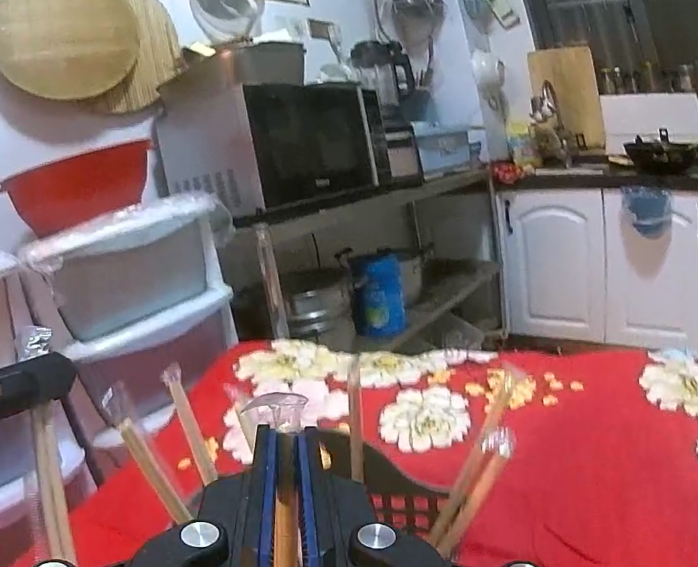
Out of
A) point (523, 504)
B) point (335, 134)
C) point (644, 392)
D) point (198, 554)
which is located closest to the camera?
point (198, 554)

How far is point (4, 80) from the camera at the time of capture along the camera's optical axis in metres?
0.75

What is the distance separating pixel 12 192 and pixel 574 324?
6.007ft

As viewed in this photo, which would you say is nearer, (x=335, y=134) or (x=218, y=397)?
(x=218, y=397)

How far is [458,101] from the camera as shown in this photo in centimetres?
196.3

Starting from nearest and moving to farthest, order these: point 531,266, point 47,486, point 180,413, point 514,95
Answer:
point 47,486 → point 180,413 → point 531,266 → point 514,95

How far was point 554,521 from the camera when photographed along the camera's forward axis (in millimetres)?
337

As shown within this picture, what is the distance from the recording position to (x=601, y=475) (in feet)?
1.24

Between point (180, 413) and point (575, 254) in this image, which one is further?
point (575, 254)

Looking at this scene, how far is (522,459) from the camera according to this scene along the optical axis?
0.43 meters

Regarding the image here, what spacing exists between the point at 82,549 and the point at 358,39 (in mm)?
1868

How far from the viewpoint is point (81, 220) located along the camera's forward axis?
0.69 meters

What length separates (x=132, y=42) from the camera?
957 mm

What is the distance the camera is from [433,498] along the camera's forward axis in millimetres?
259

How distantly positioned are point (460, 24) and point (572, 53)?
53.9cm

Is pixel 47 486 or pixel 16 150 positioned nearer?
pixel 47 486

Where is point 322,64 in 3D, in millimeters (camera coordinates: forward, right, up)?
(1567, -73, 779)

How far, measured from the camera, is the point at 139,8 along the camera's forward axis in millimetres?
978

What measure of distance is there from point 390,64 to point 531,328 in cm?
116.0

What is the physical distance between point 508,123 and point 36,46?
200.1 cm

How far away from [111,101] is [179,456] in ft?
2.79

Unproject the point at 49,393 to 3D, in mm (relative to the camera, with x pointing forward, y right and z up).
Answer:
(165, -123, -44)

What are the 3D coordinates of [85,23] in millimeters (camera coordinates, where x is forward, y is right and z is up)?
(856, -577, 621)
